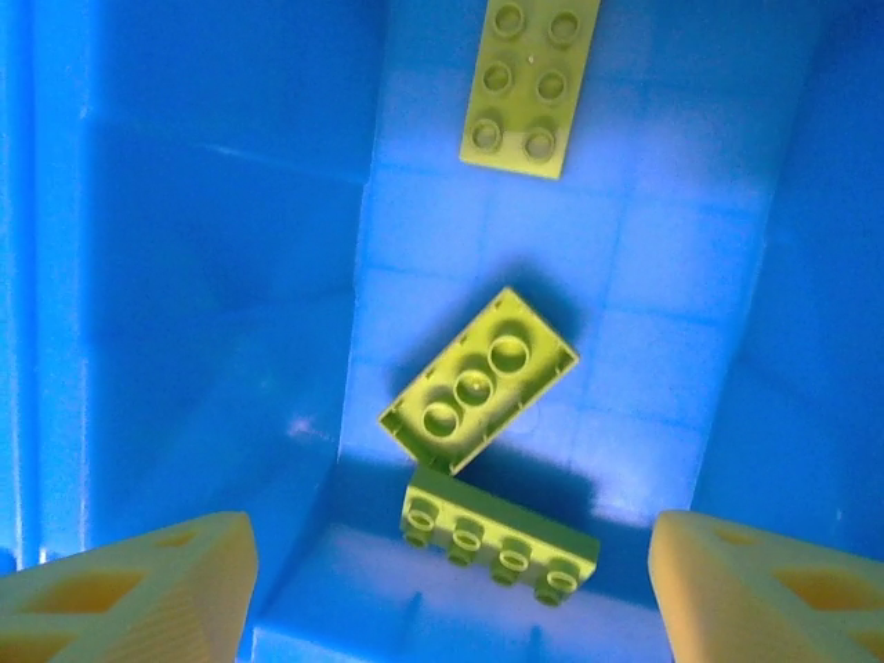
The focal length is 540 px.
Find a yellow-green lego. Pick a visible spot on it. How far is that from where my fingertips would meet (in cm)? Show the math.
Where the fingertips would meet: at (452, 537), depth ≈ 9.3 cm
Yellow-green lego: at (507, 358), depth ≈ 17.3 cm
Ahead = object depth - fingertip depth = 17.3 - 9.3 = 8.0 cm
Right of the fingertips ≈ 1.9 cm
Down from the fingertips ≈ -2.8 cm
Total distance = sqrt(ahead^2 + right^2 + down^2) = sqrt(8.0^2 + 1.9^2 + (-2.8)^2) = 8.7 cm
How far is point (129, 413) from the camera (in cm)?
10.3
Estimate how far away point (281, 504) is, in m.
0.170
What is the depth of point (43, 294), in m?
0.090
